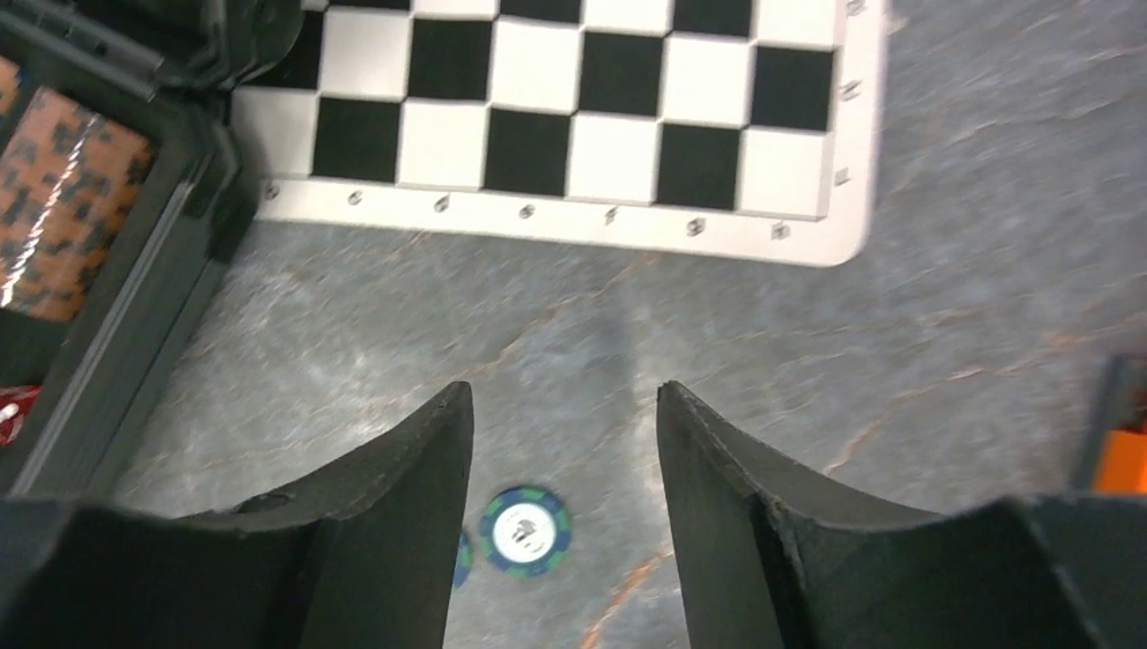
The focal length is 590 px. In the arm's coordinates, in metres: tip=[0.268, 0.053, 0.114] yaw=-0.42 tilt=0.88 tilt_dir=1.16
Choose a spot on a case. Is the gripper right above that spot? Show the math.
Case: at (141, 57)
Where the gripper would land: (569, 362)
Error right in the picture: about -0.147 m
Error up in the picture: about 0.108 m
Picture right, in the arm's axes = (cos(yaw), sin(yaw)) = (cos(-0.42), sin(-0.42)) = (0.913, -0.408)
Picture up, in the arm's axes = (-sin(yaw), cos(yaw)) = (0.408, 0.913)
Move = error right * picture right + error up * picture up = -0.147 * (0.913, -0.408) + 0.108 * (0.408, 0.913) = (-0.090, 0.159) m
Goal = tip + move = (0.268, 0.053) + (-0.090, 0.159) = (0.178, 0.212) m
Distance to move = sqrt((-0.090)^2 + 0.159^2) = 0.183 m
Lined up (within 0.02 m)? 0.183 >= 0.02, so no
